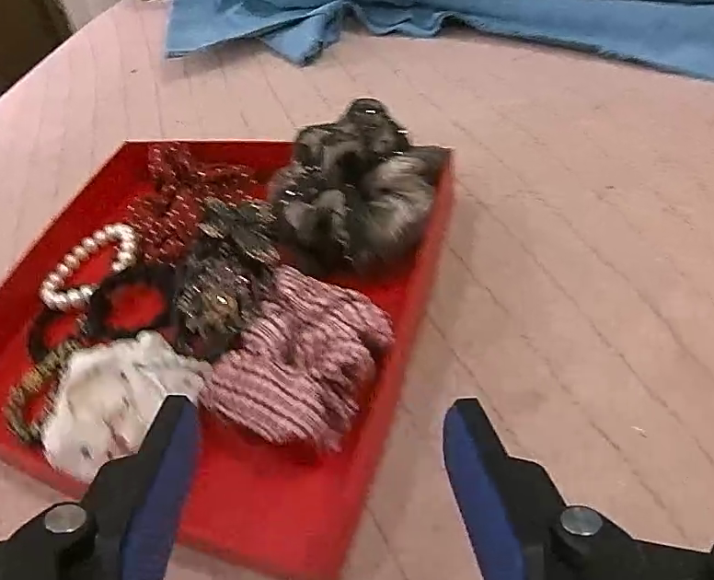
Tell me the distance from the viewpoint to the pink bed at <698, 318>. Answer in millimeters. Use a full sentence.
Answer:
From where the picture was taken, the pink bed at <698, 318> is about 248 mm away.
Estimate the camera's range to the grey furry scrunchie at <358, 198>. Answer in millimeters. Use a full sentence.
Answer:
Measured from the camera, the grey furry scrunchie at <358, 198> is 283 mm away.
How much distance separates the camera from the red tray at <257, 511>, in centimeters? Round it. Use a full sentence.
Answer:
The estimated depth of the red tray at <257, 511> from the camera is 22 cm.
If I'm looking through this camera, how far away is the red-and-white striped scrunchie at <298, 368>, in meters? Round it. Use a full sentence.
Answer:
The distance from the camera to the red-and-white striped scrunchie at <298, 368> is 0.22 m.
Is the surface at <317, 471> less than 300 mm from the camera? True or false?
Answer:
True
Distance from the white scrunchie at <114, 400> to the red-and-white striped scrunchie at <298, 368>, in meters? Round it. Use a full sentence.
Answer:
The distance from the red-and-white striped scrunchie at <298, 368> to the white scrunchie at <114, 400> is 0.08 m.
